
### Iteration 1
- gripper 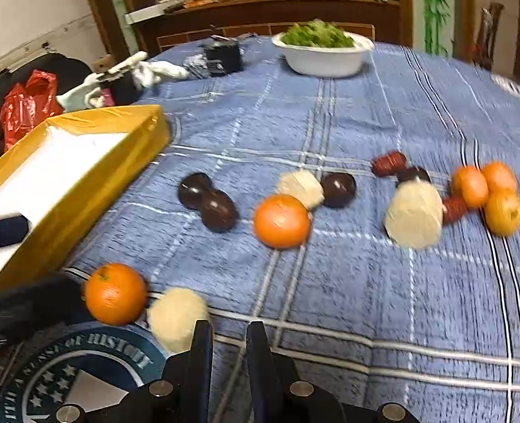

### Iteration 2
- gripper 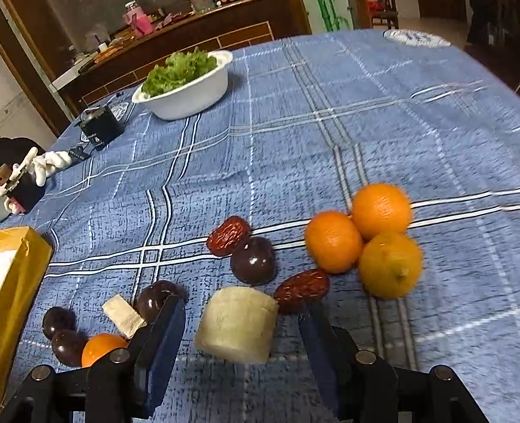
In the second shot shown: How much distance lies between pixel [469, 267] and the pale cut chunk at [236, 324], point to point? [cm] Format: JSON {"value_cm": 13.4}
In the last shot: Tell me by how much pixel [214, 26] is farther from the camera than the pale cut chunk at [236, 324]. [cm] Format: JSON {"value_cm": 76.0}
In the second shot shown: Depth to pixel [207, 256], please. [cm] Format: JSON {"value_cm": 18.2}
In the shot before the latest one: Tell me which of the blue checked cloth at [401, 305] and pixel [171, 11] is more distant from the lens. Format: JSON {"value": "pixel [171, 11]"}
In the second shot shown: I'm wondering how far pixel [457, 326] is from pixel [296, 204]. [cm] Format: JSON {"value_cm": 13.1}
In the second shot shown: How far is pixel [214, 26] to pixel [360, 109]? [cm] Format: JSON {"value_cm": 90.6}
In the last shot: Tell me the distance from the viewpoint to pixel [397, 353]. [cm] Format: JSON {"value_cm": 11.0}
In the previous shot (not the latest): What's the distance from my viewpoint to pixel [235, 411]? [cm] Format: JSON {"value_cm": 11.6}
